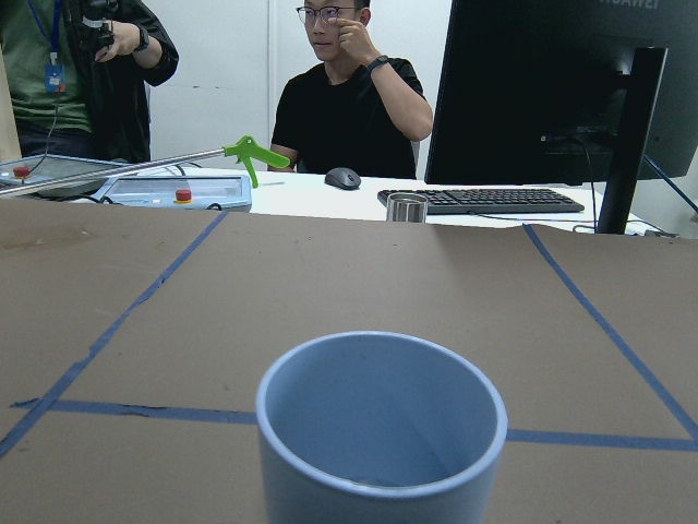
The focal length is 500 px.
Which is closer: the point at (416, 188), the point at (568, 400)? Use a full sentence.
Between the point at (416, 188) and the point at (568, 400), the one that comes first in depth is the point at (568, 400).
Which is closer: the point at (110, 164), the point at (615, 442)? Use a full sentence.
Between the point at (110, 164) and the point at (615, 442), the one that comes first in depth is the point at (615, 442).
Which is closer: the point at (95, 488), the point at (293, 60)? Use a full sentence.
Between the point at (95, 488) and the point at (293, 60), the one that comes first in depth is the point at (95, 488).
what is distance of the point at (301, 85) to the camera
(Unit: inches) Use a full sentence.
Measured from the camera, the point at (301, 85) is 63 inches away.
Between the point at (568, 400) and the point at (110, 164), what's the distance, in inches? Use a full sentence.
The real-world distance between the point at (568, 400) and the point at (110, 164) is approximately 46 inches.
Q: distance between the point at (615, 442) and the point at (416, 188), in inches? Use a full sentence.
distance from the point at (615, 442) to the point at (416, 188) is roughly 40 inches
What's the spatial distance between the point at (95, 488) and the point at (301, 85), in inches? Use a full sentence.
The distance of the point at (95, 488) from the point at (301, 85) is about 60 inches.
